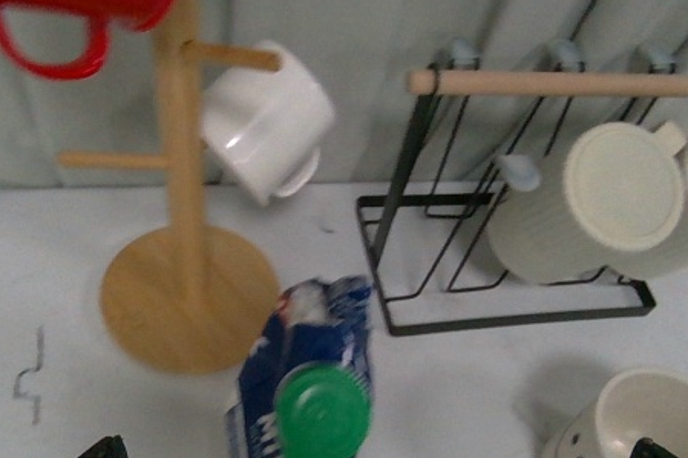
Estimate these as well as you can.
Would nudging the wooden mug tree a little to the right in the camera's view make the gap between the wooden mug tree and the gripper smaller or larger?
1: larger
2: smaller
2

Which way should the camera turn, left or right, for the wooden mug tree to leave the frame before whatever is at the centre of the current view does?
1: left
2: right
2

